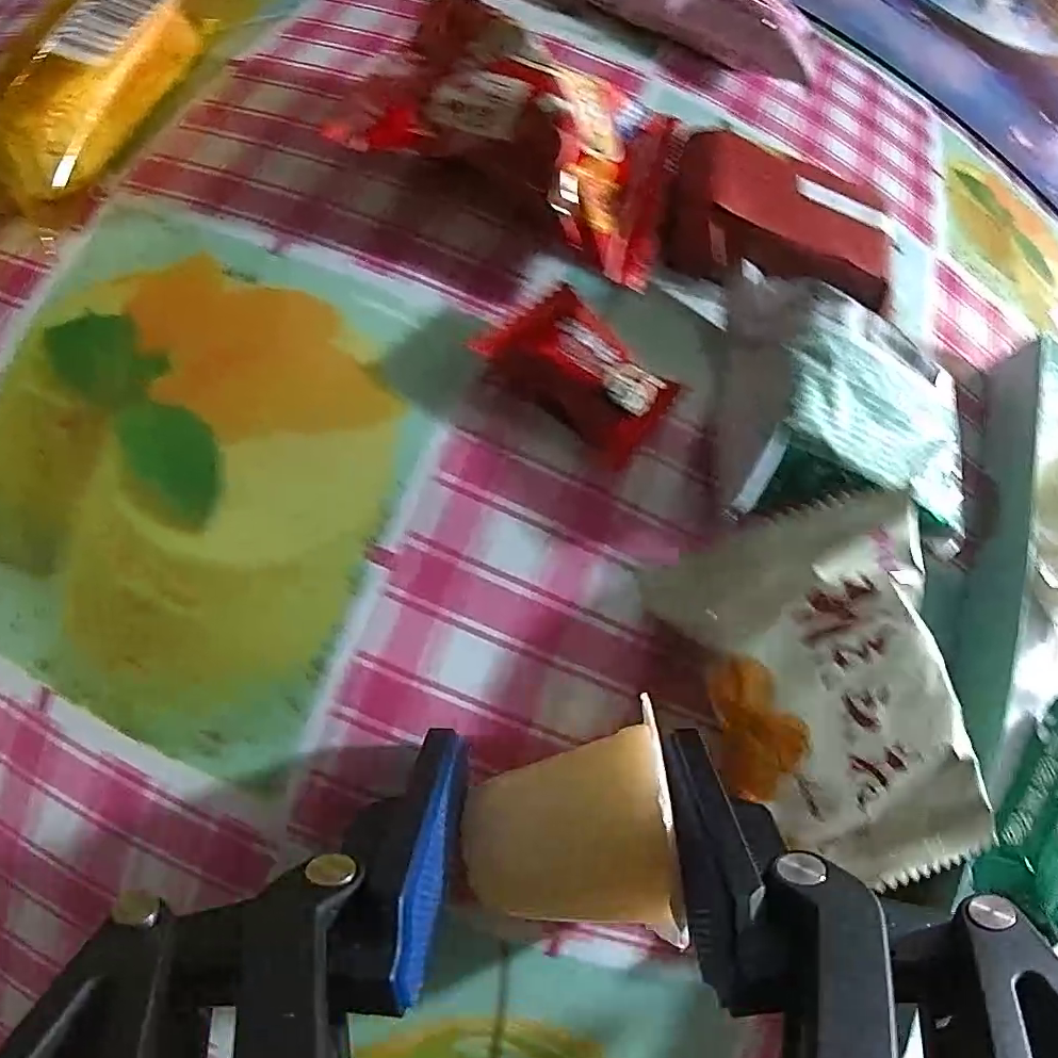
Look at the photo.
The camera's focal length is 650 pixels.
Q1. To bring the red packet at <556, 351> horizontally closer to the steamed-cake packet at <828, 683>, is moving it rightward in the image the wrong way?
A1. no

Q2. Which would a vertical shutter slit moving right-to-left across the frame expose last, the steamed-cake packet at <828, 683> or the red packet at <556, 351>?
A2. the red packet

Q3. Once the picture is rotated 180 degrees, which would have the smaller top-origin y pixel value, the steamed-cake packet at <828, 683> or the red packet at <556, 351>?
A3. the steamed-cake packet

